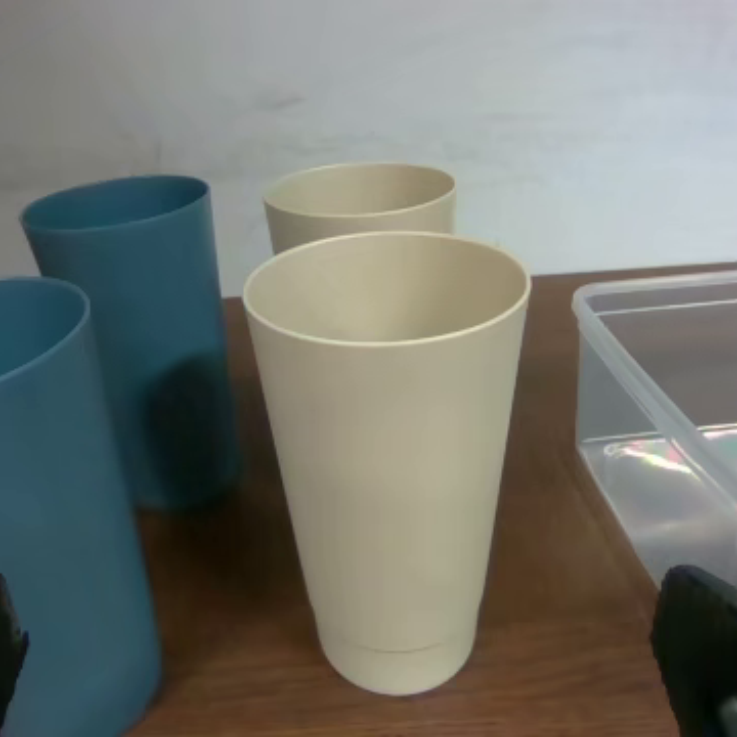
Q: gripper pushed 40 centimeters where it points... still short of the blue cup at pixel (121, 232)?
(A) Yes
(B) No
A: B
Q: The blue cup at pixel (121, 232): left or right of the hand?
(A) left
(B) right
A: A
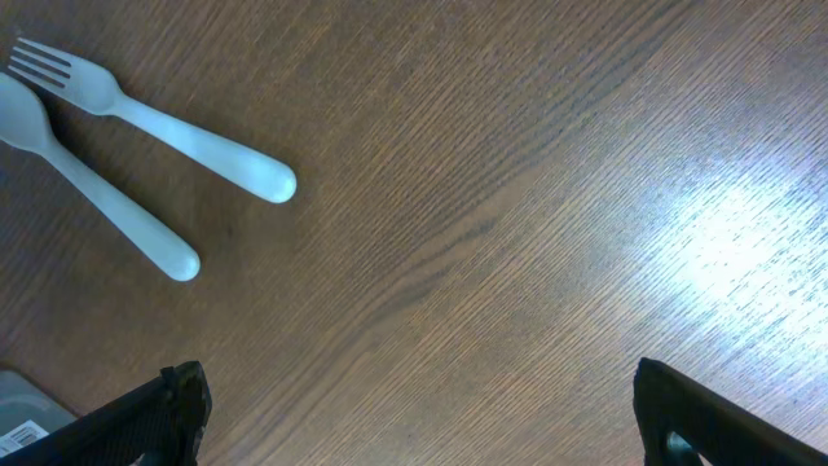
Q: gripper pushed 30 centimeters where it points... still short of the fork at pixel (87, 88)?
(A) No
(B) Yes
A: A
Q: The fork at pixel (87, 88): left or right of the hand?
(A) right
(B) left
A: B
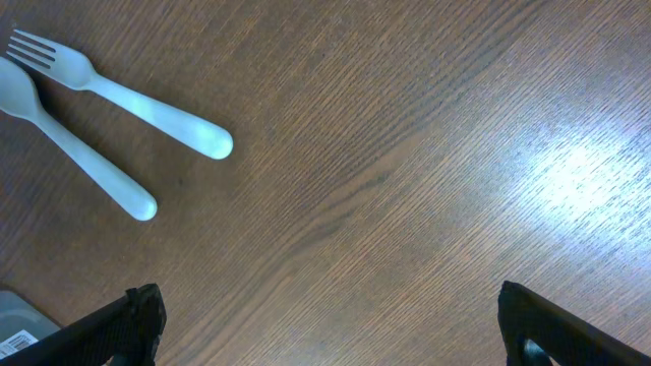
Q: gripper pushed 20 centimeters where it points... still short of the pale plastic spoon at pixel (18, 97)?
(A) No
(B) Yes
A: A
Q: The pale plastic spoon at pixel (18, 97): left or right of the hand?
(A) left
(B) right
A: A
